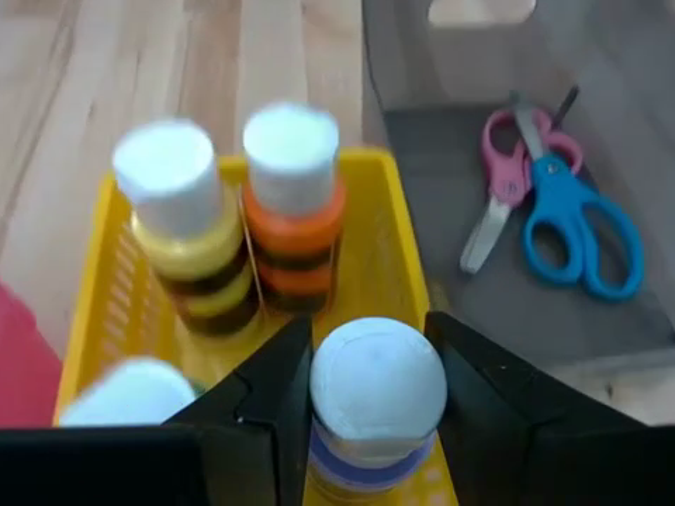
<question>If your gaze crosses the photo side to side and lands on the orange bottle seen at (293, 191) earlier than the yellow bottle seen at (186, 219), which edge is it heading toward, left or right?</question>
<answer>left</answer>
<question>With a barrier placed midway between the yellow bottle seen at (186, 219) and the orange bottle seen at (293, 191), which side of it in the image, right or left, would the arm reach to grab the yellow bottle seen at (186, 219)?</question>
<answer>left</answer>
